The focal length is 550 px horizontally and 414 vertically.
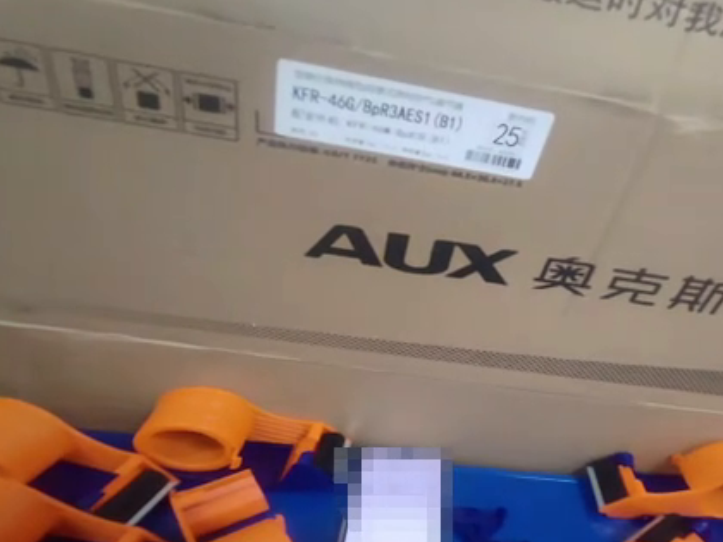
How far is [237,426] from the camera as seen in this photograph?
1.491ft

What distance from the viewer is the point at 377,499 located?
46.0 centimetres

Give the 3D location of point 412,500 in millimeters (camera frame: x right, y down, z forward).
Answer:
(44, 258, 450)

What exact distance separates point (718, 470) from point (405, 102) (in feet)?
1.478

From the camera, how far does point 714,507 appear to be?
0.399 m

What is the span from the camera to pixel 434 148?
31.2cm

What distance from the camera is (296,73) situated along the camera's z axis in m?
0.300

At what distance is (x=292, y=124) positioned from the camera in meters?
0.317

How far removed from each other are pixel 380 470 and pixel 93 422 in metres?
0.308

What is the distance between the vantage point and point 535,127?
29.4 cm

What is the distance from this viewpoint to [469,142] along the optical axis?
12.08 inches

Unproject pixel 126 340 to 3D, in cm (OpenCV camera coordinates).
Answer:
(-16.4, 6.9, 43.7)

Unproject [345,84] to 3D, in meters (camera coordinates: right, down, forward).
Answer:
(-0.005, -0.125, 0.300)

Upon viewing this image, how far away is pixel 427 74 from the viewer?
289 millimetres
